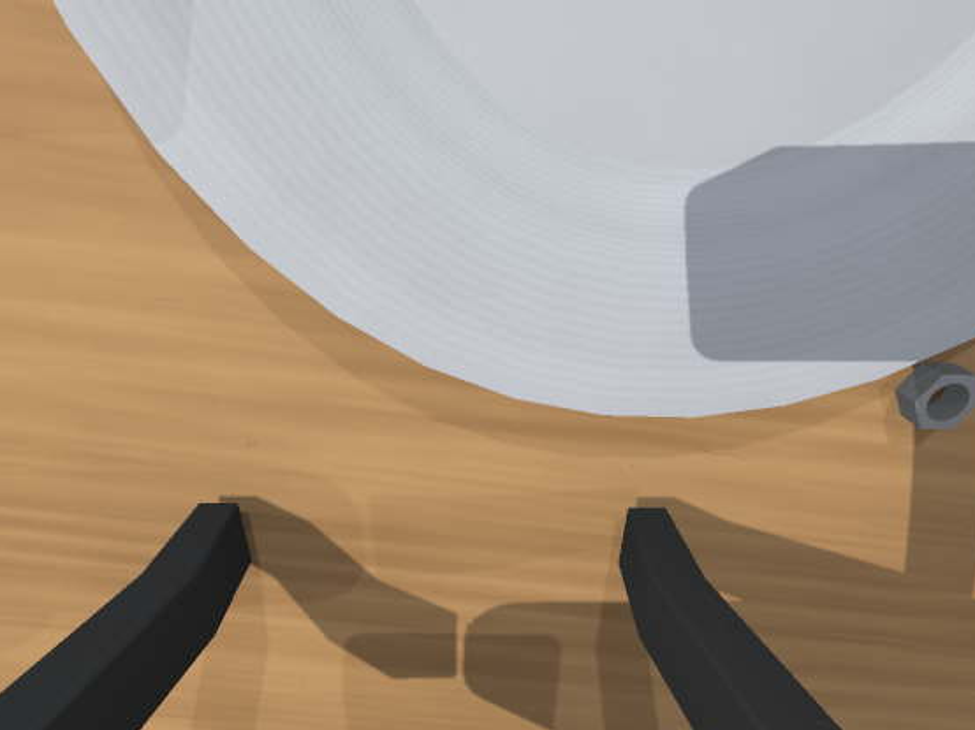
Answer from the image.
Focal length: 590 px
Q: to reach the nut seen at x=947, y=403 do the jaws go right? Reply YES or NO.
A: YES
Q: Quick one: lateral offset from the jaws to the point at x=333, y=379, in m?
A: left by 0.020 m
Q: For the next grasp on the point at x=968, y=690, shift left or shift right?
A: right
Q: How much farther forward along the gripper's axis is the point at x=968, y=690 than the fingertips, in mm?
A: about 8 mm
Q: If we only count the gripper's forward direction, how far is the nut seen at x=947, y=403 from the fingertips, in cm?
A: about 0.7 cm
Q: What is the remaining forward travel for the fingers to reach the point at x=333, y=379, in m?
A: about 0.006 m
